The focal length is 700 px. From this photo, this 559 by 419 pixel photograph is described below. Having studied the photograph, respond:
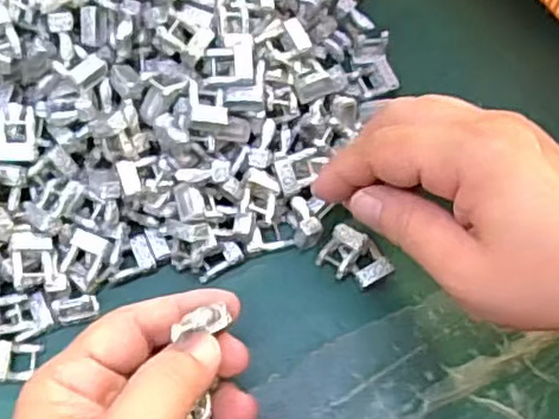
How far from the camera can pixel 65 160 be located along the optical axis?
0.305 m

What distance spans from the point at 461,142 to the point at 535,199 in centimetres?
3.0

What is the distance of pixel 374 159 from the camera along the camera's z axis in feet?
0.829

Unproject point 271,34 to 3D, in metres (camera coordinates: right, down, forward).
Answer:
(-0.004, -0.080, 0.322)

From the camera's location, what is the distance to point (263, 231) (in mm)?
320

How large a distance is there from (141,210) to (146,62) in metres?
0.067

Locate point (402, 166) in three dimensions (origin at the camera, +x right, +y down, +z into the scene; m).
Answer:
(0.043, -0.015, 0.246)

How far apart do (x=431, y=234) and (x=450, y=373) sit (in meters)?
0.084

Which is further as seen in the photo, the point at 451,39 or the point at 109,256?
the point at 451,39

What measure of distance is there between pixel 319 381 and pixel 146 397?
0.332ft

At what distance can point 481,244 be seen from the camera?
23.3 centimetres

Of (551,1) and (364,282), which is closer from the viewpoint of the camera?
(364,282)

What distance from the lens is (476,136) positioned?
23.2cm

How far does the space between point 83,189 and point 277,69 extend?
10.3 centimetres

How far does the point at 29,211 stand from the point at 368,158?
14.7 centimetres

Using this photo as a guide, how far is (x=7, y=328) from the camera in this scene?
292mm

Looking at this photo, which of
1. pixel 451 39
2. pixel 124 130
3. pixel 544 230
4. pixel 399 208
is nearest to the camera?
pixel 544 230

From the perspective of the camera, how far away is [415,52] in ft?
1.194

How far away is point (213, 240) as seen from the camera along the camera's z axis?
0.996 feet

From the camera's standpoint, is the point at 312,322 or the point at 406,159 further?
the point at 312,322

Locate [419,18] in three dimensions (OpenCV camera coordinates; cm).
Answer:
(7.4, -10.0, 37.2)

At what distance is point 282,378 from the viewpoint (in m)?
0.299

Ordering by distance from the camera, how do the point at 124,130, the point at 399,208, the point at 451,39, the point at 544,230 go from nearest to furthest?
the point at 544,230 → the point at 399,208 → the point at 124,130 → the point at 451,39
